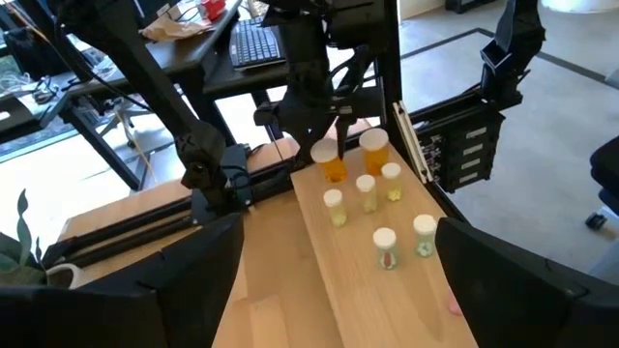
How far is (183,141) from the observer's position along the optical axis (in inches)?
20.10

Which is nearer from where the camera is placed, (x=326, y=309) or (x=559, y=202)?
(x=326, y=309)

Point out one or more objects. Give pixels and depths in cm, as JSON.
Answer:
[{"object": "keyboard", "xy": [253, 42], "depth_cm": 100.1}]

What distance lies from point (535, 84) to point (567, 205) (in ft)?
3.287

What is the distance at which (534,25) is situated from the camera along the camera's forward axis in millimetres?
501

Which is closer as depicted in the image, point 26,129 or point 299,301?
point 299,301

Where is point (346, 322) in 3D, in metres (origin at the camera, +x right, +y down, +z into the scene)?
(0.042, 0.176, 0.378)

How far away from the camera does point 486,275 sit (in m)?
0.079

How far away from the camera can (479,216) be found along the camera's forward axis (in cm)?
140.4

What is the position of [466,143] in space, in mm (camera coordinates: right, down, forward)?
(325, -71, 655)

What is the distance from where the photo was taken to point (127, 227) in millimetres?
658

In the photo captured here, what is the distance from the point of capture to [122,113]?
2.867 meters

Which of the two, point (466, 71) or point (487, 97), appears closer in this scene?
point (487, 97)

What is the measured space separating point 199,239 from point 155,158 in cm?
272.1

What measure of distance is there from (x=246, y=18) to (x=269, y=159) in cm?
77.9

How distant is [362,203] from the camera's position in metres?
0.479

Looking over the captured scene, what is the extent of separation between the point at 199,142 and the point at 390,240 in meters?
0.333

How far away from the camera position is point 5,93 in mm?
1411
